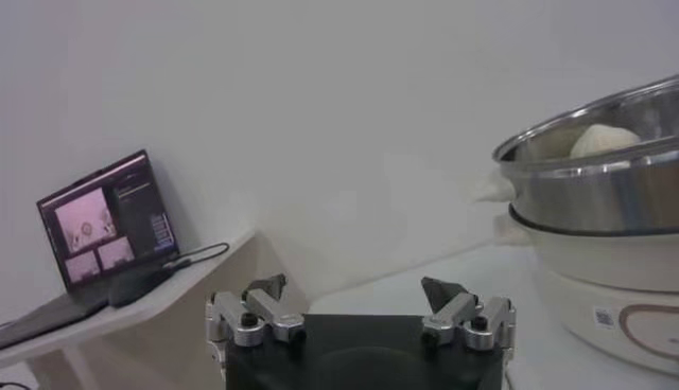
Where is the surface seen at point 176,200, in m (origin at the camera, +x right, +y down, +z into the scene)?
(-0.385, 0.010, 0.813)

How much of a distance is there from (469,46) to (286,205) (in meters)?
0.478

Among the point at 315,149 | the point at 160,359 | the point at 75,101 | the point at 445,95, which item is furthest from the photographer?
the point at 160,359

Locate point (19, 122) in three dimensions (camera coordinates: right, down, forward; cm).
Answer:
(-78.4, -18.1, 84.2)

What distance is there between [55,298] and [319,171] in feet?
2.725

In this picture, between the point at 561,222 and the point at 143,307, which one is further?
the point at 143,307

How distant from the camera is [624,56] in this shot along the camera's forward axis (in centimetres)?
58.5

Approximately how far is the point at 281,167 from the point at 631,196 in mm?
601

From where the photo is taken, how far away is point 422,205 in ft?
2.342

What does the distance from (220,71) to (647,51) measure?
78.0 cm

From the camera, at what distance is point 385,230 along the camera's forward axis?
2.428 ft

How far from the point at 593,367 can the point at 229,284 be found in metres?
0.714

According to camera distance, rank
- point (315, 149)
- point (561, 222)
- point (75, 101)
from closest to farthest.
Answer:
point (561, 222)
point (315, 149)
point (75, 101)

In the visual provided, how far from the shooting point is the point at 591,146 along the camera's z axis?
1.410ft

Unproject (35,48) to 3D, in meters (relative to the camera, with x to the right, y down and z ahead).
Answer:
(-0.701, -0.340, 0.793)

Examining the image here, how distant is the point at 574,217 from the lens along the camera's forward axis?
12.33 inches

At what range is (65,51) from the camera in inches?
30.78

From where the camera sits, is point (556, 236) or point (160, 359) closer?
point (556, 236)

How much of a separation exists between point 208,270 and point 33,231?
65.9 centimetres

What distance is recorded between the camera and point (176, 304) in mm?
872

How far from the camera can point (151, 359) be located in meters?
0.926

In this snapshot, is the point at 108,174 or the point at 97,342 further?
the point at 97,342

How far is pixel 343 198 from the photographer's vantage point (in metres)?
0.741
